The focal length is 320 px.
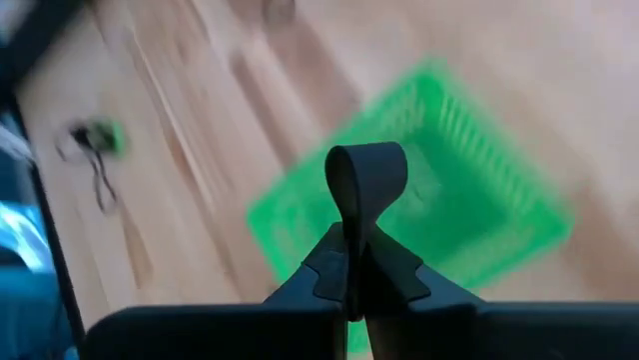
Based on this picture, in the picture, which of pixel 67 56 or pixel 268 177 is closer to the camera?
pixel 268 177

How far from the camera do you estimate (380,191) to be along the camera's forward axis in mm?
93

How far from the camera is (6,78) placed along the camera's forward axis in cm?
43.9

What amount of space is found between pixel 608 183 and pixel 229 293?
290 millimetres

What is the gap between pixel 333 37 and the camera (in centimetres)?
26.6

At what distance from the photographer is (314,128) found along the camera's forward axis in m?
0.267

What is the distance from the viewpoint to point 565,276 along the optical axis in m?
0.192

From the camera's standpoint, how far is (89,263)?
373mm

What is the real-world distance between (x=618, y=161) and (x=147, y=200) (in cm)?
39.2

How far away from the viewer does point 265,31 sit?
0.968ft

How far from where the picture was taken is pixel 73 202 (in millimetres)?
394

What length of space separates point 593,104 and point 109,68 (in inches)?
18.52

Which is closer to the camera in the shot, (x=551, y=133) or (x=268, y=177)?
(x=551, y=133)

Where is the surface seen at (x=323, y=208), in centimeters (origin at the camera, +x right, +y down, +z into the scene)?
(-0.2, 2.2, 25.4)

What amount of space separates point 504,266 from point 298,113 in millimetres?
189

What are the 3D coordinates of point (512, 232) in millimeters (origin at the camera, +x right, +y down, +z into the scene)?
(109, 31, 190)

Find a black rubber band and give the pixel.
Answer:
(366, 178)

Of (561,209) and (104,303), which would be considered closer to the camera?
(561,209)
